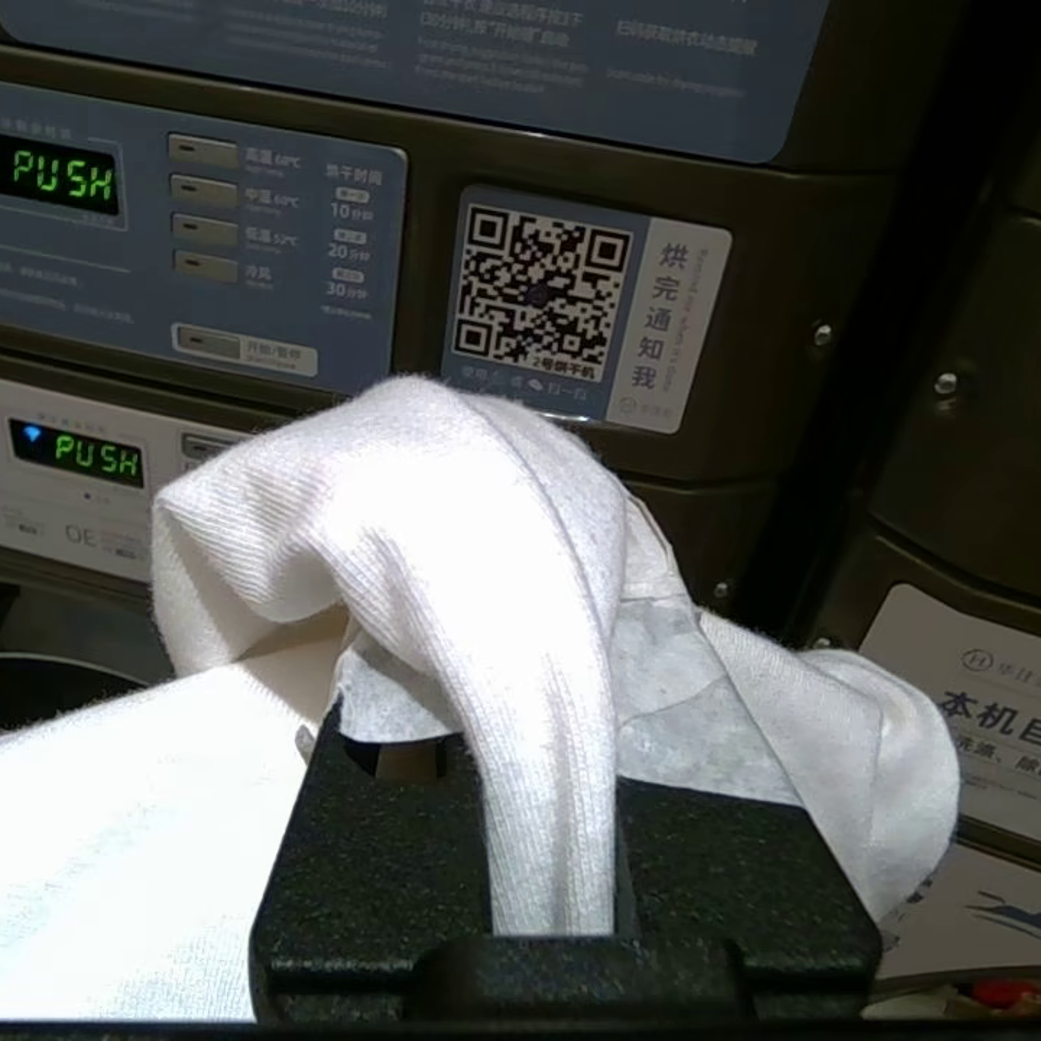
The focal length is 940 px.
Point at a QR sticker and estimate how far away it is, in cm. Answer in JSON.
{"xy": [542, 265], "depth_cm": 35.1}
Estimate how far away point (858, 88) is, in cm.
30.5
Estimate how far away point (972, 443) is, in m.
0.347
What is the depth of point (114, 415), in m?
0.430
